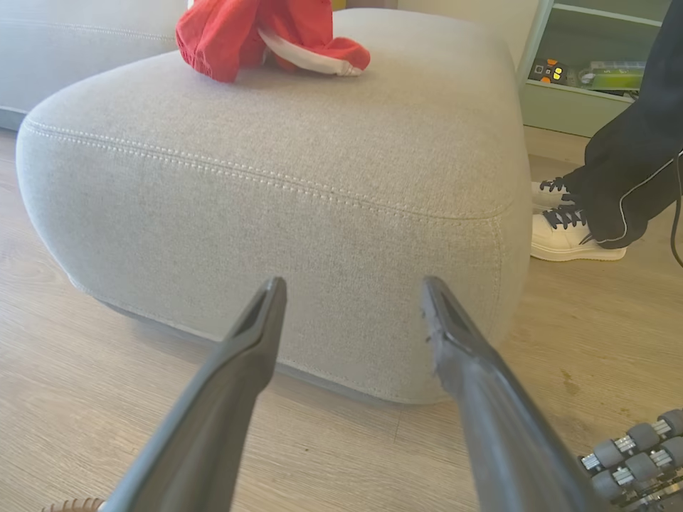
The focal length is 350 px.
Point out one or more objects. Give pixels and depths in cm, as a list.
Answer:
- dark box (548,71): 126.7 cm
- shelf (579,107): 127.8 cm

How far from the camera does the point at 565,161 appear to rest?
46.57 inches

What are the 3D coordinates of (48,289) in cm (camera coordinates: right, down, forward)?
(-52.7, 5.9, 64.7)

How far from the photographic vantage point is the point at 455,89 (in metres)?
0.397

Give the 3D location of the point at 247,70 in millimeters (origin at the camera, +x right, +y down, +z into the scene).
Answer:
(-105, -210, 391)

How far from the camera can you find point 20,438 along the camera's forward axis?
458 millimetres

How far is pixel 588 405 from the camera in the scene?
0.513 m

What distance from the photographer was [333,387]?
449 mm

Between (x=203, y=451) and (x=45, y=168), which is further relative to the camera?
(x=45, y=168)

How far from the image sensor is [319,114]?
325mm

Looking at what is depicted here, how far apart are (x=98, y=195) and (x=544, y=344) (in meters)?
0.682

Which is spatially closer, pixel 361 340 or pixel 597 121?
pixel 361 340

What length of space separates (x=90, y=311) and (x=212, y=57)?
1.643ft

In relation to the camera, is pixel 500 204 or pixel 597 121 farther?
pixel 597 121

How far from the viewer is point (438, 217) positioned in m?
0.268

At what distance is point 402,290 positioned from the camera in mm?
285

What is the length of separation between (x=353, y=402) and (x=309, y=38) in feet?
1.532

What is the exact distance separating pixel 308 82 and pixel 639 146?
23.93 inches
